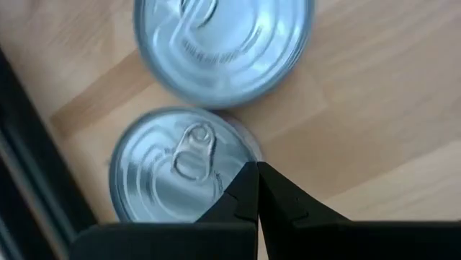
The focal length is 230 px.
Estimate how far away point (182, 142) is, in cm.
12.4
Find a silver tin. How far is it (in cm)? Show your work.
Position in the image: (221, 46)
Opposite edges: (141, 54), (300, 54)
Size in the image = 300 - 141 = 159 px
Real size: about 8.1 cm
Depth = focal length * real size / size in the image = 230 * 8.1 / 159 = 11.7 cm
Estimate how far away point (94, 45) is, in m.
0.16
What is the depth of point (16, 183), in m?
0.17
